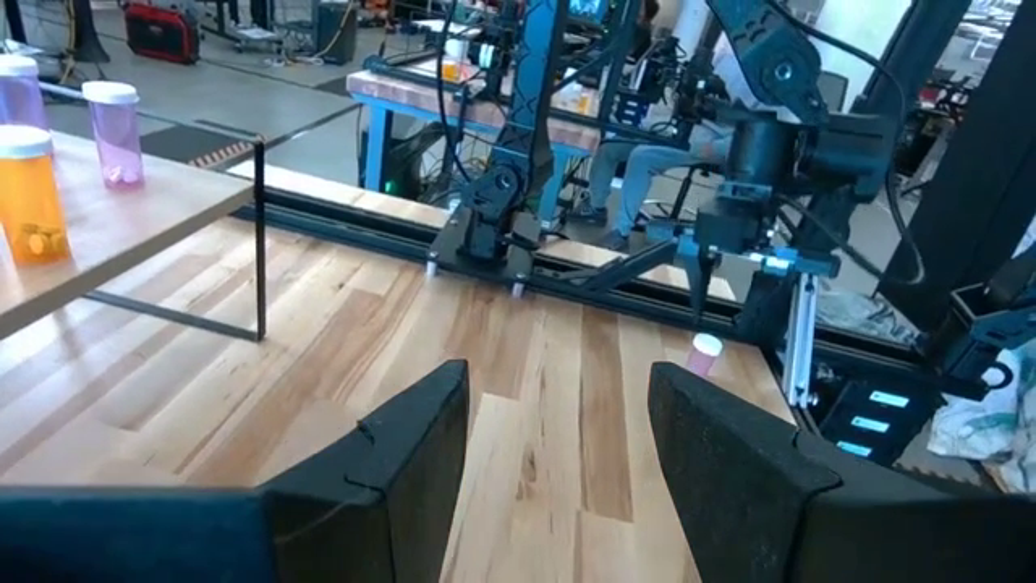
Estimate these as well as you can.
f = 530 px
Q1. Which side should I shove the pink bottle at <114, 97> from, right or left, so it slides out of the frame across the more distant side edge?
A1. left

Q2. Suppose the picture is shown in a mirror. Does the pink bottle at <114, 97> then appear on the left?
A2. no

